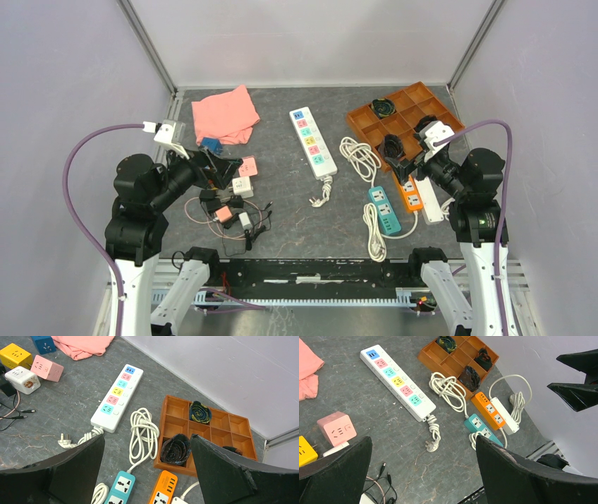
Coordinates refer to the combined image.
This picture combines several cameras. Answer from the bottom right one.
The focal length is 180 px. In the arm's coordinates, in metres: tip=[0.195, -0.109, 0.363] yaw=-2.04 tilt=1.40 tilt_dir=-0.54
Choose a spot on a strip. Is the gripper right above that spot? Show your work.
Strip: pixel (415, 404)
Spot straight below the gripper: (371, 489)
Gap right in the image ~ 0.101 m
Gap up in the image ~ 0.253 m
Image right, in the arm's axes = (cos(yaw), sin(yaw)) = (cos(-2.04), sin(-2.04)) = (-0.452, -0.892)
Image up, in the arm's axes = (-sin(yaw), cos(yaw)) = (0.892, -0.452)
Move = gap right * image right + gap up * image up = 0.101 * (-0.452, -0.892) + 0.253 * (0.892, -0.452) = (0.180, -0.204) m
Goal = tip + move = (0.195, -0.109) + (0.180, -0.204) = (0.375, -0.313) m
Distance to move = sqrt(0.180**2 + (-0.204)**2) = 0.272 m
Lined up (within 0.02 m)? 0.272 >= 0.02, so no
